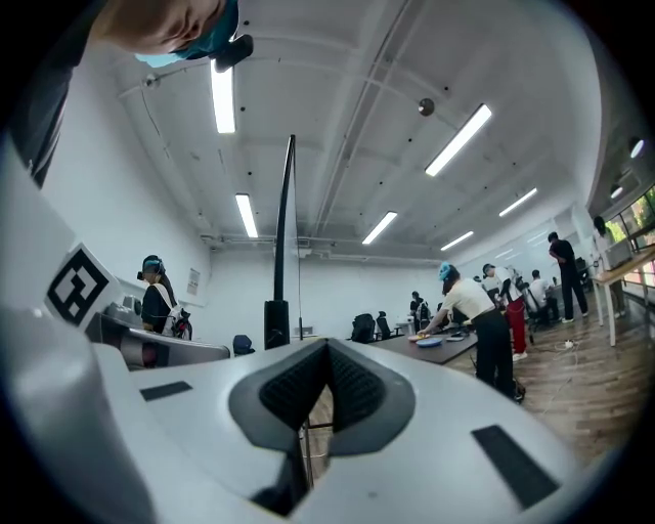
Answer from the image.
Question: Distance of point <470, 264> from camera < 10 metres? Answer yes or no.
Answer: Yes

Question: Determine the distance from point <354, 256> to point <321, 146>. Roughly is fine.
Answer: Best guess: 2.9 metres.

Question: How far off is point <352, 310> from whoever took this picture? Roughly is fine.
Answer: About 4.1 metres from the camera.

Question: What's the range from the camera to point <354, 256>? Roughly is fine.
Answer: Point <354, 256> sits about 4.3 metres away.

Question: Tell me how far into the scene point <199, 323> sits, measured from the camera. Roughly is fine.
Answer: About 3.0 metres.

